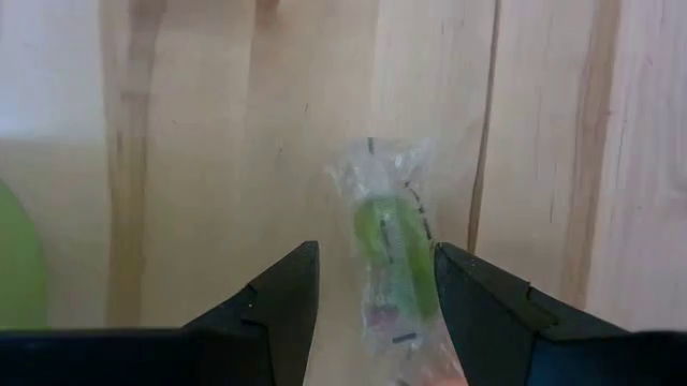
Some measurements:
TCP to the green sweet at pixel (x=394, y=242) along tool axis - 1.4 cm
